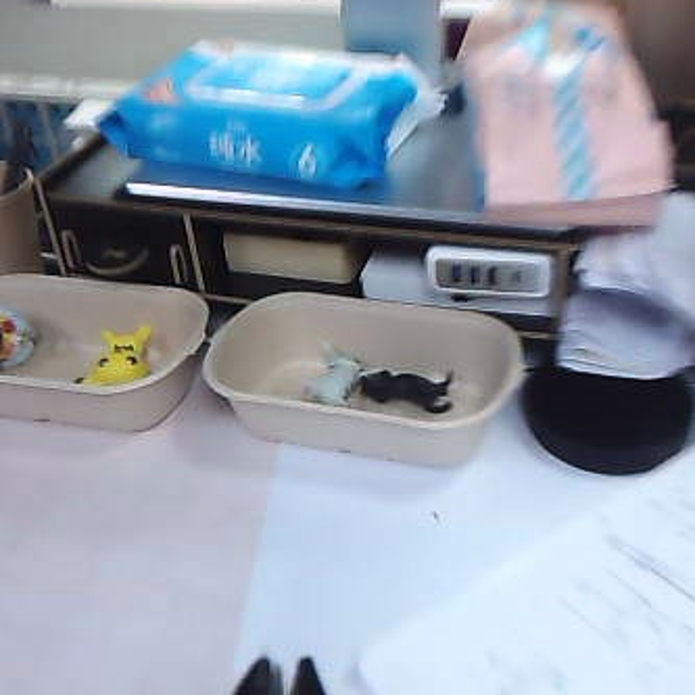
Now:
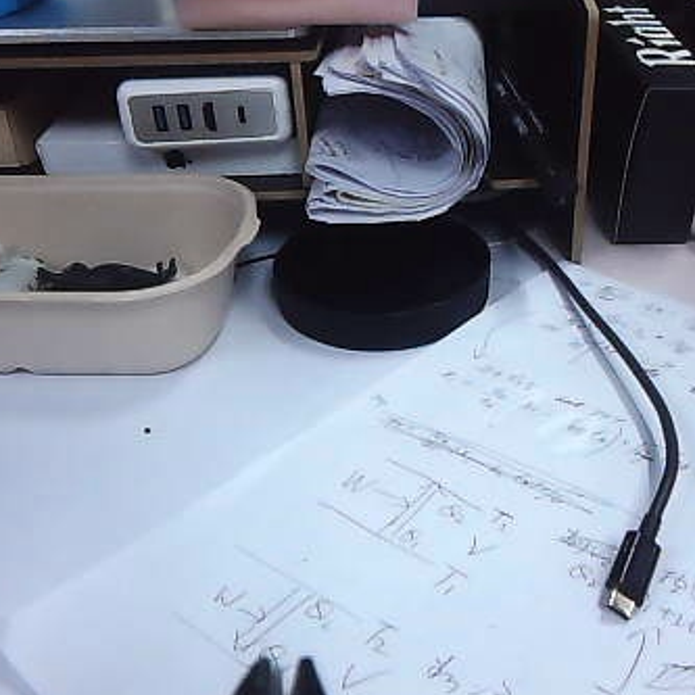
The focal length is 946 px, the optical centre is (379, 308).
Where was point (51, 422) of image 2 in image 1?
[369, 499]
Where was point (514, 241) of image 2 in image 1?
out of view
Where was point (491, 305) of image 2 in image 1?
[694, 445]
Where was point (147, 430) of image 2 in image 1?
[435, 515]
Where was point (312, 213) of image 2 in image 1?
[563, 361]
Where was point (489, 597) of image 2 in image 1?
[675, 692]
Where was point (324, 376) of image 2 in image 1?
[562, 491]
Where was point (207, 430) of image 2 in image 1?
[478, 524]
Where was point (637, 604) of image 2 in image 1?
out of view
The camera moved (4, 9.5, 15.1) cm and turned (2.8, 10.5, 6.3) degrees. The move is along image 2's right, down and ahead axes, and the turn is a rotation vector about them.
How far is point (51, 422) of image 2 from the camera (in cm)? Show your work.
Match in image 1: (369, 499)
Lens distortion: small
With the camera's turn undone = (369, 499) rotated by (-2.8, -10.5, -6.3) degrees = (217, 561)
Shift in x = 217 - 51 = 166 px
Pixels from centre = 217 - 379 = -162 px
Depth = (focal length · move right - pixels from centre · move ahead) / shift = (946 · 4 - (-162) · 15.1) / 166 = (3784 - (-2446.2)) / 166 = 6230.2 / 166 = 37.5 cm
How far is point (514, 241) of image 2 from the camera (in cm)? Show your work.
Match in image 1: out of view, so can't triangulate
Estimated depth ≈ 48.3 cm
